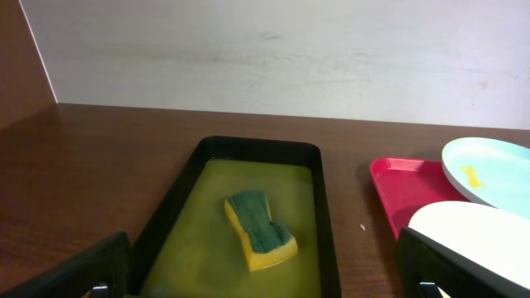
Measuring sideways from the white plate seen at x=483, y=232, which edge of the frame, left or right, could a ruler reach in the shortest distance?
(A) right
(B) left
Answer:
(A)
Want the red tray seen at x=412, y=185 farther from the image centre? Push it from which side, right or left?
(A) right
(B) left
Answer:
(B)
